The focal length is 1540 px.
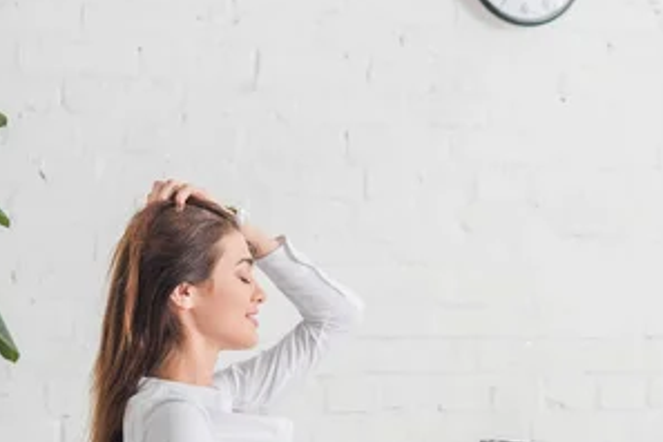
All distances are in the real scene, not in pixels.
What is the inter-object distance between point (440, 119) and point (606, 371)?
67 cm

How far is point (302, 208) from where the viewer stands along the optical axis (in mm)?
3192

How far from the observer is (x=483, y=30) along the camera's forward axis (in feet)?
10.9

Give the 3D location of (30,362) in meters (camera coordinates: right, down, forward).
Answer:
(-0.58, 0.28, 3.02)

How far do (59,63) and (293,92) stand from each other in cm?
48

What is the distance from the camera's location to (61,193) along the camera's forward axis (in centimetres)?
306

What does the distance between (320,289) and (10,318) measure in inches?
27.4

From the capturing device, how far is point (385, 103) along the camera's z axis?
3.25 meters

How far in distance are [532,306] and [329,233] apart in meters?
0.49

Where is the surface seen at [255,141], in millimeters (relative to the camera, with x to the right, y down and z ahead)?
(-155, -162, 3167)

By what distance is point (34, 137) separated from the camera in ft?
9.99

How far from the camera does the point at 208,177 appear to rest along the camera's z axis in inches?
124

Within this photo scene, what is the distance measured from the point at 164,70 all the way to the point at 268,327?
559mm

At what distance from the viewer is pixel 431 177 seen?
129 inches

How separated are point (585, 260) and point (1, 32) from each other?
4.36 feet

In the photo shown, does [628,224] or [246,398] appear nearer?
[246,398]

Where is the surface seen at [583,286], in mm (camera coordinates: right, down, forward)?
(555, 145, 3379)

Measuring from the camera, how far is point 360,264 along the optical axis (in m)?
3.23

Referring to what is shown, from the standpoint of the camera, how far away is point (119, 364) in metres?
2.24

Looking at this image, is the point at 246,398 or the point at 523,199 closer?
the point at 246,398
